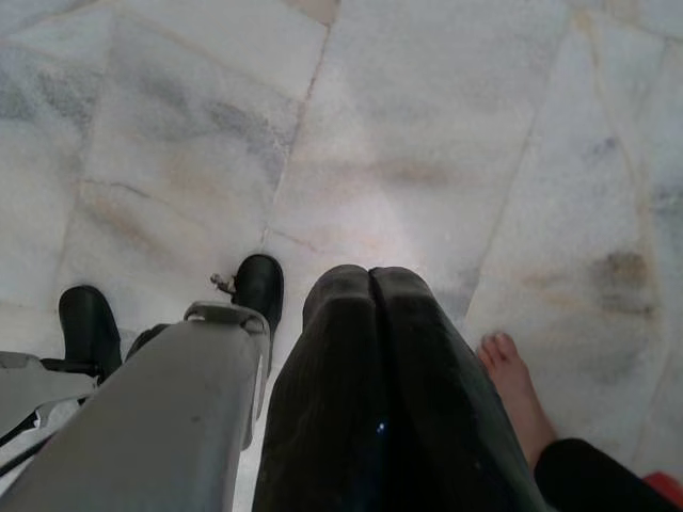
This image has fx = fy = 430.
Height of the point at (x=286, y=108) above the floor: 0.0 cm.
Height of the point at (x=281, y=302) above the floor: 1.6 cm.
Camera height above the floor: 64.0 cm.
